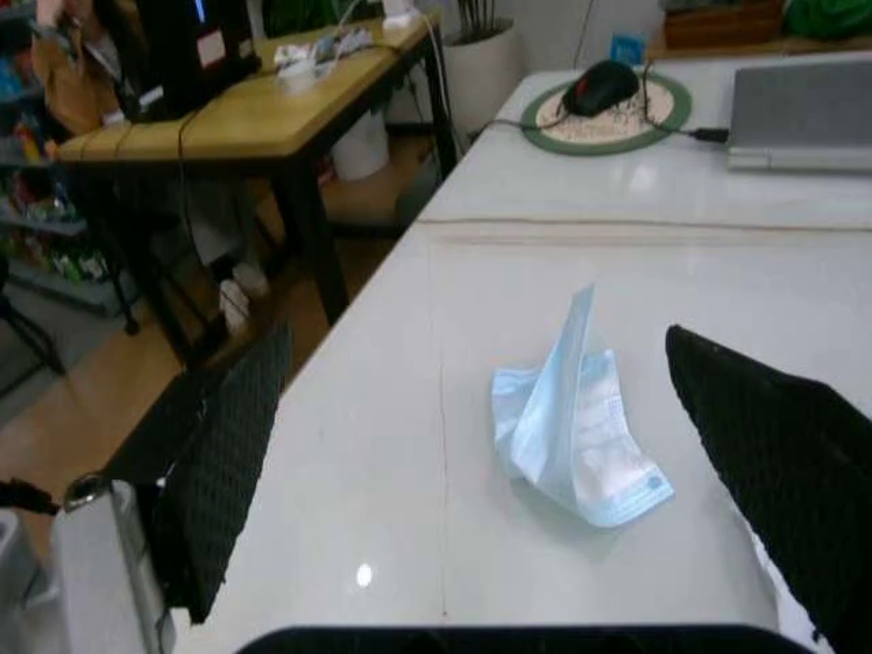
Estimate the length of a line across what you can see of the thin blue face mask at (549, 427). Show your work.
True size: about 8.7 cm
Edges: (496, 449), (620, 400)
Size in the image = sqrt((620 - 496)^2 + (449 - 400)^2) = 133 px
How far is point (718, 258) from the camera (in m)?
0.361
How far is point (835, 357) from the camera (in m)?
0.280
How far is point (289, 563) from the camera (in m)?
0.275
